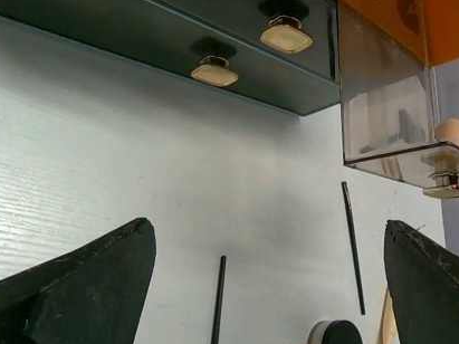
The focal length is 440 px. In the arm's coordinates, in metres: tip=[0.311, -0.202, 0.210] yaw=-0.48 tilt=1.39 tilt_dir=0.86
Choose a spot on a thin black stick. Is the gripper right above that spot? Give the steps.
Thin black stick: pixel (222, 263)
Where the gripper would land: (30, 287)
Gap right in the picture ≈ 0.149 m
Gap up in the picture ≈ 0.039 m
Picture right, in the arm's axes = (cos(yaw), sin(yaw)) = (cos(-0.48), sin(-0.48)) = (0.887, -0.462)
Picture up, in the arm's axes = (-sin(yaw), cos(yaw)) = (0.462, 0.887)
Move = gap right × picture right + gap up × picture up = 0.149 × (0.887, -0.462) + 0.039 × (0.462, 0.887) = (0.150, -0.034) m
Goal = tip + move = (0.311, -0.202) + (0.150, -0.034) = (0.461, -0.236) m
Length of the move = √(0.150² + (-0.034)²) = 0.154 m
Lined up (within 0.02 m)? 0.154 ≥ 0.02, so no
